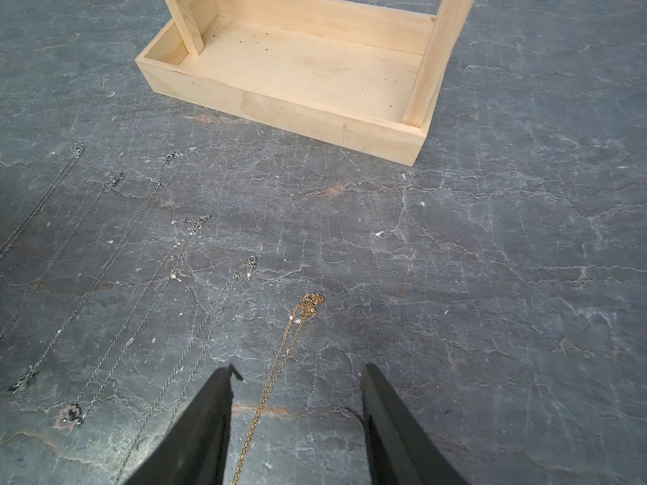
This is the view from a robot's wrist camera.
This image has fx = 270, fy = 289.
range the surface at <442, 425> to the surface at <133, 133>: 14.7 inches
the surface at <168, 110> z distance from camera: 11.5 inches
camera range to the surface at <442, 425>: 7.4 inches
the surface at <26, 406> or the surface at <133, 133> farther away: the surface at <133, 133>
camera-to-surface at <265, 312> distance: 8.3 inches
